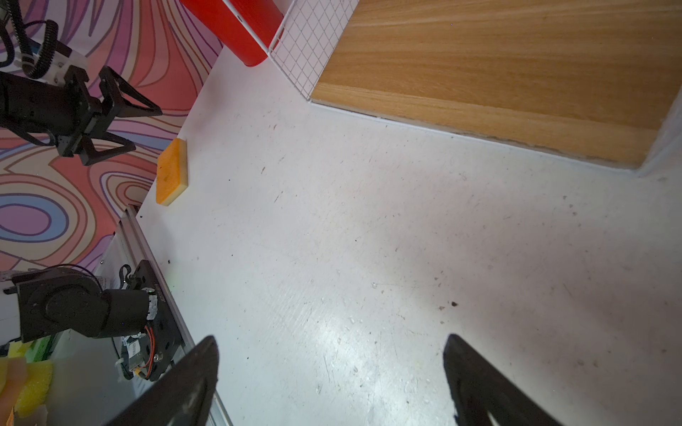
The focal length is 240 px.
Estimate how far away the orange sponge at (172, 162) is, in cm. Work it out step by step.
Real size ≈ 12.2 cm
Edges: (171, 202), (174, 139)
Apparent size = √((174 - 171)² + (202 - 139)²) = 63 px
Distance = focal length · real size / apparent size = 240 · 12.2 / 63 = 46.5 cm
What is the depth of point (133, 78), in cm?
49.9
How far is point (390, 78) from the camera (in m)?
0.248
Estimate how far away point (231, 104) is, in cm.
44.2
